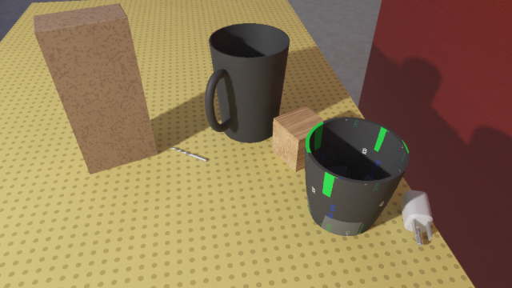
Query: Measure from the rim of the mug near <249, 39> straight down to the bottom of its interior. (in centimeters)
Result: 11.8
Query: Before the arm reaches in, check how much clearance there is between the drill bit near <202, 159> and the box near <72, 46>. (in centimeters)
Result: 1.8
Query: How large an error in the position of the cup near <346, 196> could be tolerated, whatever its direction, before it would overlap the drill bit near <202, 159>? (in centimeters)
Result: 12.6
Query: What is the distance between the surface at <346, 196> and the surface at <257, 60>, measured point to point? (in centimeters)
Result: 16.6
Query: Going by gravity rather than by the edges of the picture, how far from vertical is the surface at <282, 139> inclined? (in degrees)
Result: 0
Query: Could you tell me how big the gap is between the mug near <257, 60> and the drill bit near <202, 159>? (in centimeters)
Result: 3.4
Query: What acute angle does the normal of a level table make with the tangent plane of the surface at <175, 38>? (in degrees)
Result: 90
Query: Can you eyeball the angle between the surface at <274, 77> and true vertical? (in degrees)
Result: 4
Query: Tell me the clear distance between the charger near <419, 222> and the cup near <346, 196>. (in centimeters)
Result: 2.1
